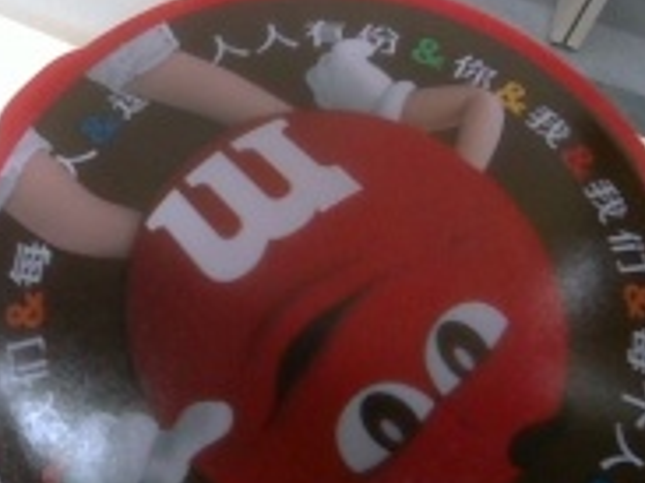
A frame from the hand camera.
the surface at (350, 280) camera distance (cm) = 7.3
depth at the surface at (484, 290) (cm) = 7.5
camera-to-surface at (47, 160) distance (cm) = 7.2
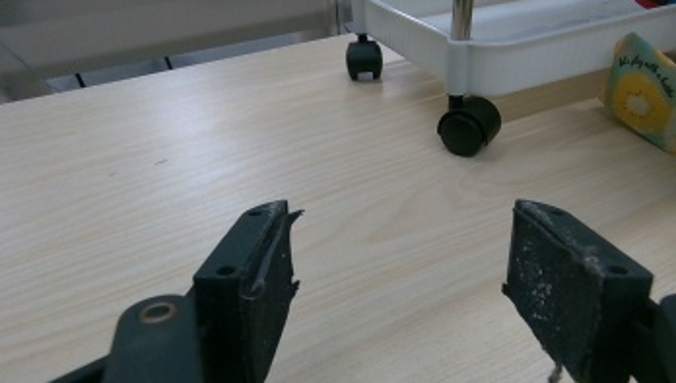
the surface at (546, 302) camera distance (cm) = 8.5
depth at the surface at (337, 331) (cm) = 18.6
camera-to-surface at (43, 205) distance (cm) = 28.7
